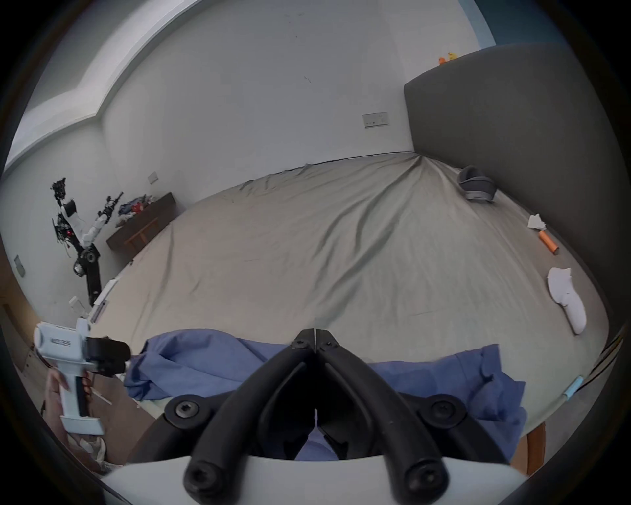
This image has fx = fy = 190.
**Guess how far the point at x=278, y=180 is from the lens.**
112.1 cm

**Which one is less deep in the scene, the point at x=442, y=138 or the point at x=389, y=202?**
the point at x=389, y=202

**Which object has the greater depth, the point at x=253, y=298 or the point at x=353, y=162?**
the point at x=353, y=162

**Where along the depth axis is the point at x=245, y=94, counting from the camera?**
97.8 cm

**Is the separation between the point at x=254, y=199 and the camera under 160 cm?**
yes

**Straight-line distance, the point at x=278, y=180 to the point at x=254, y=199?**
30.6 cm

